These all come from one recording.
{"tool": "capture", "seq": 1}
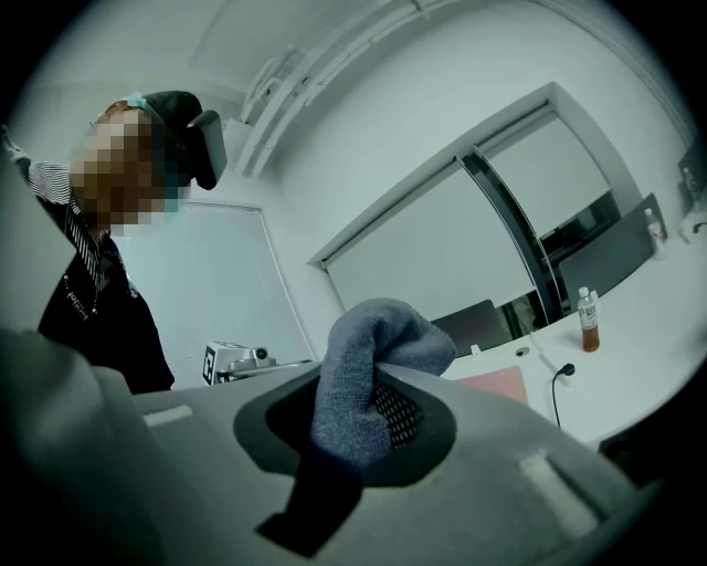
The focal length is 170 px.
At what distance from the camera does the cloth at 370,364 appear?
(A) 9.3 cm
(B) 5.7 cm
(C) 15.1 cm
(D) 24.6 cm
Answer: A
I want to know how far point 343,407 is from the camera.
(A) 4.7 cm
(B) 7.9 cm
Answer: B
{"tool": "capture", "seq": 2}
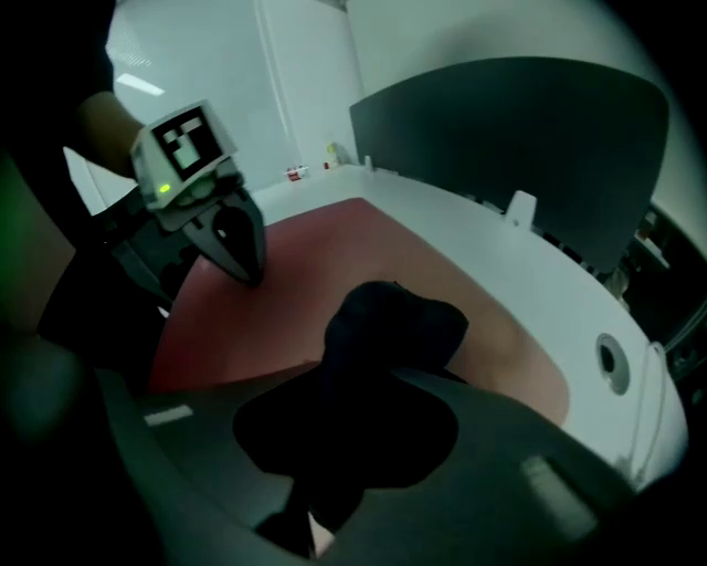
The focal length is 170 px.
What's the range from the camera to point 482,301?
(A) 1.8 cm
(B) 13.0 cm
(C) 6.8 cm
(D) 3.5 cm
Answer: B
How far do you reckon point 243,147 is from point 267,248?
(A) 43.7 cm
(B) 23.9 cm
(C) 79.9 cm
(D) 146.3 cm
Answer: C
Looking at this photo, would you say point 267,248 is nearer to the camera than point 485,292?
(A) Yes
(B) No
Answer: B
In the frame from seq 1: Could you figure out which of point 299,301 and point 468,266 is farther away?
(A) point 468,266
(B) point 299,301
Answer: B
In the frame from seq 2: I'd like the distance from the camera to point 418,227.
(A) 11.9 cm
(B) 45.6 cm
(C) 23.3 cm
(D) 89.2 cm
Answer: C
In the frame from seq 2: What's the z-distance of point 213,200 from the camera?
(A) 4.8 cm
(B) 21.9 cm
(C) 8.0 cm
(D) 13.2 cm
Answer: D
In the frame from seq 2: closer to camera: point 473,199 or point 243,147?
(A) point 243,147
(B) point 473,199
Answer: B
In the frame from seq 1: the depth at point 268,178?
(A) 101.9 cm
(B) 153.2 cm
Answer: B
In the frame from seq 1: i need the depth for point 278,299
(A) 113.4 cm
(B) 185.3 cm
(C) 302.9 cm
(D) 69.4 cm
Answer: A
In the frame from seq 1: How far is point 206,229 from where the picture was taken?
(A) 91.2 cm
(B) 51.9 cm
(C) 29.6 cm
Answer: A
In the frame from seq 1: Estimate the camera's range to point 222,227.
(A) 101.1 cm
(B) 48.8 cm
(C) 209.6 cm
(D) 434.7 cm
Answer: A
